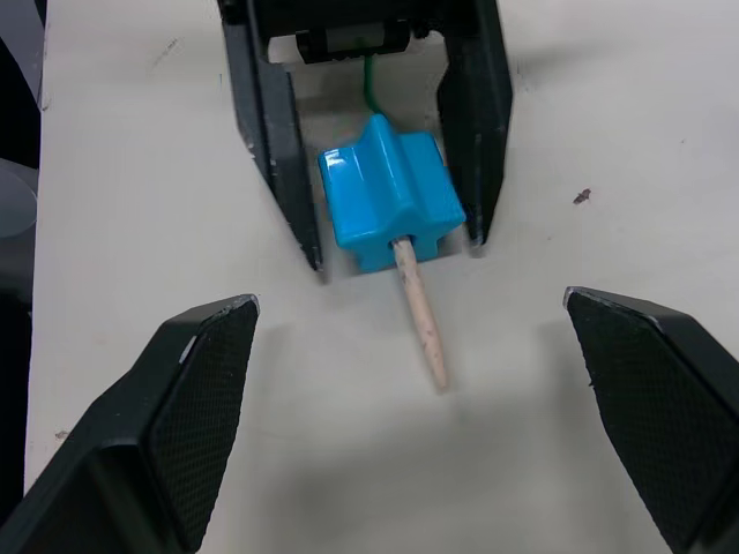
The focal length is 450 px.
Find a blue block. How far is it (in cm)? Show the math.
Location: (392, 194)
Edge pixels: (330, 213), (446, 168)
Apparent size = sqrt((446 - 330)^2 + (213 - 168)^2) = 124 px
Actual size: about 3.3 cm
Depth = focal length * actual size / apparent size = 450 * 3.3 / 124 = 12.0 cm
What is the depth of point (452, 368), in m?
0.116
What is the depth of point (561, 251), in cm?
13.2
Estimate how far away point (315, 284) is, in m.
0.129
